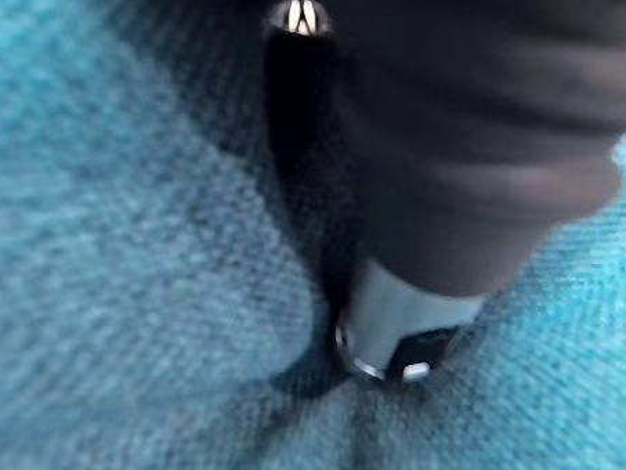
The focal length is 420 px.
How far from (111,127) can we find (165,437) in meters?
0.052

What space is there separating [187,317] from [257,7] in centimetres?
5.0

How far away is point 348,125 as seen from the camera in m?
0.059

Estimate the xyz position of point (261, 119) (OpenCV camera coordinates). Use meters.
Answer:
(-0.009, -0.020, 0.071)

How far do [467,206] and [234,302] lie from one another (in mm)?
41

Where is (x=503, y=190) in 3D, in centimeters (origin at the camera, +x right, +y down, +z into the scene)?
(2.6, -0.6, 5.7)

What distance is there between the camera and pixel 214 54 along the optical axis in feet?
0.207

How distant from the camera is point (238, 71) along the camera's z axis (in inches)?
2.57

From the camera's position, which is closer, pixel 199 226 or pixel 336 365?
pixel 199 226

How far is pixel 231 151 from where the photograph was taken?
68 mm

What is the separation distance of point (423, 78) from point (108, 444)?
2.83 inches

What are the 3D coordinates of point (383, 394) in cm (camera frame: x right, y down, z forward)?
(1.5, 3.4, 8.9)

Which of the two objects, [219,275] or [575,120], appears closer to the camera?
[575,120]

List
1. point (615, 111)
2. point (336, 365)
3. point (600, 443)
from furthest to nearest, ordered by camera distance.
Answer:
point (336, 365)
point (600, 443)
point (615, 111)

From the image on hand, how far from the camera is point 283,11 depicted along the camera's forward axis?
0.073 m

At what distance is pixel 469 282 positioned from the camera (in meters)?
0.070

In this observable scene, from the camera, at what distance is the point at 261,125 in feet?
0.233

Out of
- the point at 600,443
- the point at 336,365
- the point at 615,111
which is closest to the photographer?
the point at 615,111

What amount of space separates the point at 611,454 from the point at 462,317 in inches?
1.21

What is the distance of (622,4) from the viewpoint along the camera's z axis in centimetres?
3.7

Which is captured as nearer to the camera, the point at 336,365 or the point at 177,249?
the point at 177,249

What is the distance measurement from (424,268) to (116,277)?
0.047 meters

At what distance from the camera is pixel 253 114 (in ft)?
0.226
